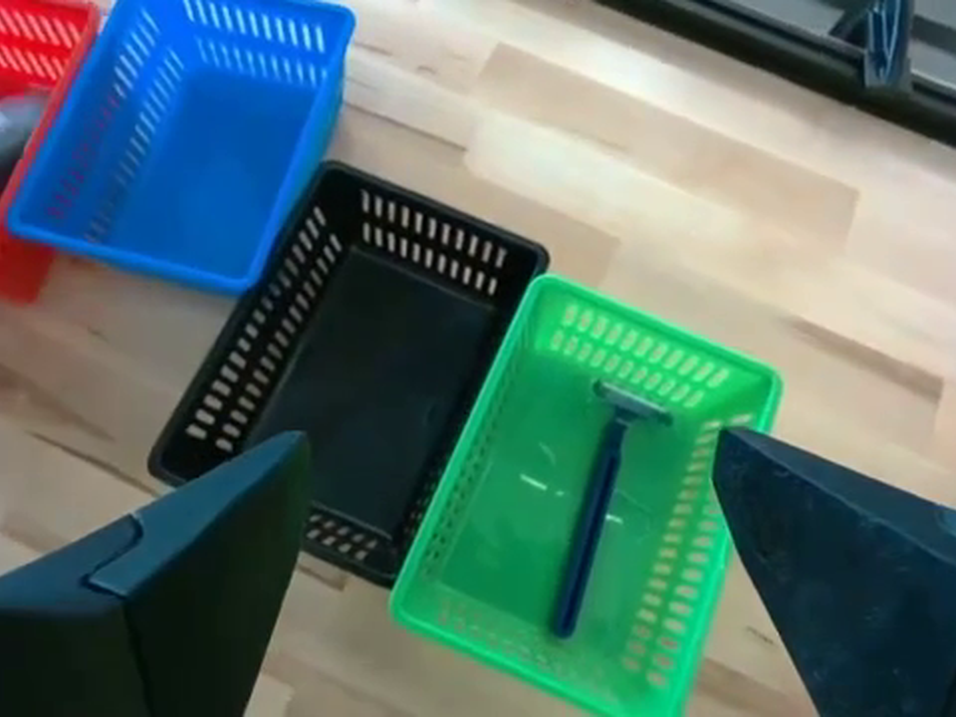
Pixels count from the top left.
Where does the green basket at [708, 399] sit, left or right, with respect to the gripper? right
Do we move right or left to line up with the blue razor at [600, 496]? right
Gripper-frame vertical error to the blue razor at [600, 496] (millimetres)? 114 millimetres down
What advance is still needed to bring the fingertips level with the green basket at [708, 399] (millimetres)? 180 millimetres
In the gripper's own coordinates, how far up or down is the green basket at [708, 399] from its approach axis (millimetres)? 69 millimetres down
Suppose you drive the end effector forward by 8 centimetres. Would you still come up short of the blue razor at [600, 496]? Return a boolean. true
